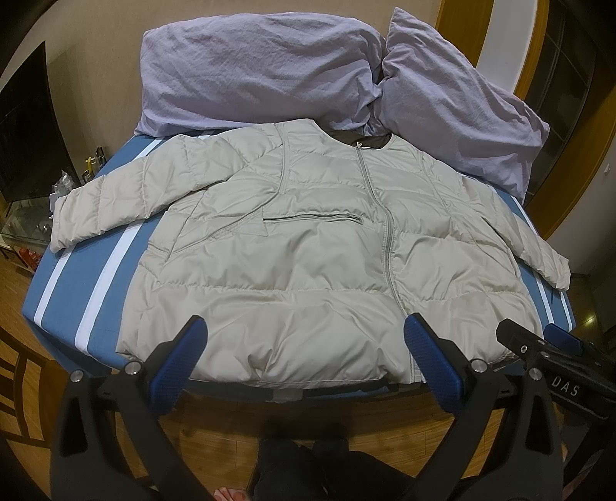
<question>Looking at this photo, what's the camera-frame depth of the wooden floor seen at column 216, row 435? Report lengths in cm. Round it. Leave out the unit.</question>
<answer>67</answer>
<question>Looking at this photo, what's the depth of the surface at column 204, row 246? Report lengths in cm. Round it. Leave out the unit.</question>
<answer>24</answer>
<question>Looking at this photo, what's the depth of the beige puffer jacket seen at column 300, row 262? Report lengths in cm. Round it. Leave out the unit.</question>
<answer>25</answer>
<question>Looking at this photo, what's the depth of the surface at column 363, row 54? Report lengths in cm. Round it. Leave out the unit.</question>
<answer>41</answer>
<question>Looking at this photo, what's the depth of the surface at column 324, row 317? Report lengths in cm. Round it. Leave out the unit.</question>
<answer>19</answer>
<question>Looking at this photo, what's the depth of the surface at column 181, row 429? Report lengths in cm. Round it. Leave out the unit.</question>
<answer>66</answer>
